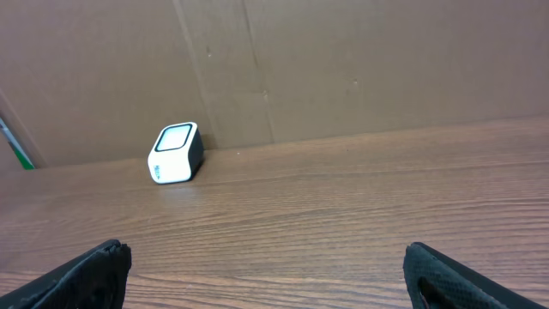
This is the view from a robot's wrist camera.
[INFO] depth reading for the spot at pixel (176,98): 66.3 cm.
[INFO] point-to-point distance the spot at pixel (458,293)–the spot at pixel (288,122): 56.9 cm.
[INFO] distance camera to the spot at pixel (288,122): 62.9 cm.
